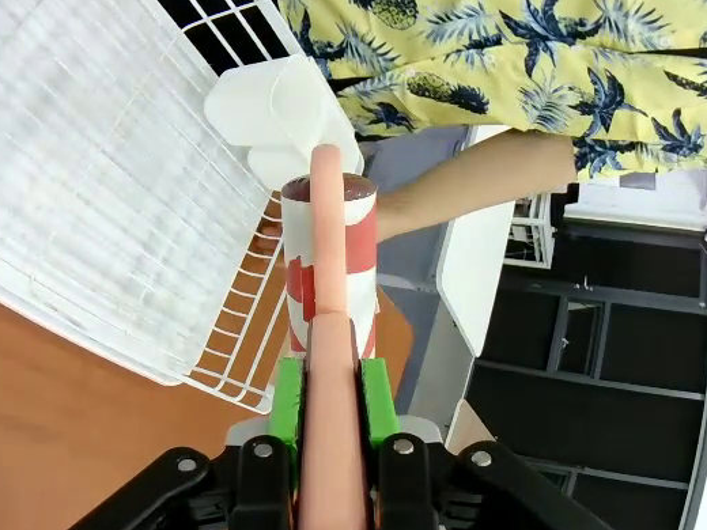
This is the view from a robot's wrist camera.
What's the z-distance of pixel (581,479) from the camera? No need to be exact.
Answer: about 4.0 meters
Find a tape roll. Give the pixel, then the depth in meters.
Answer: tape roll not found
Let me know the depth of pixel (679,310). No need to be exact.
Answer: about 4.2 meters
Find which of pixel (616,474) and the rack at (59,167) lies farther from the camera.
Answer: pixel (616,474)
